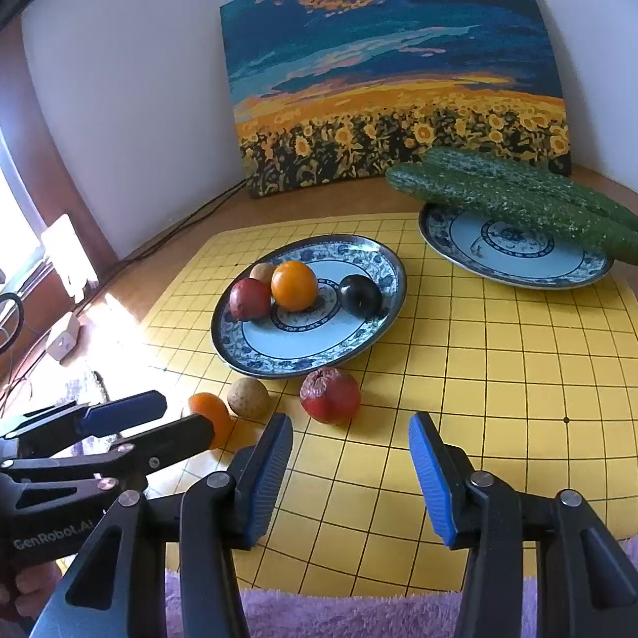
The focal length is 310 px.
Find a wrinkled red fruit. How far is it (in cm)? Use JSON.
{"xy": [330, 393], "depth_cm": 14.6}
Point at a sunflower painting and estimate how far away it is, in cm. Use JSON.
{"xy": [341, 90], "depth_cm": 32.7}
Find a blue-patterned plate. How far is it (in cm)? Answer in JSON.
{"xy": [285, 343], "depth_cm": 20.6}
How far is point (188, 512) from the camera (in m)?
0.060
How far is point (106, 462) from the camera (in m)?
0.081
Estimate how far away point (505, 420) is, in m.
0.143
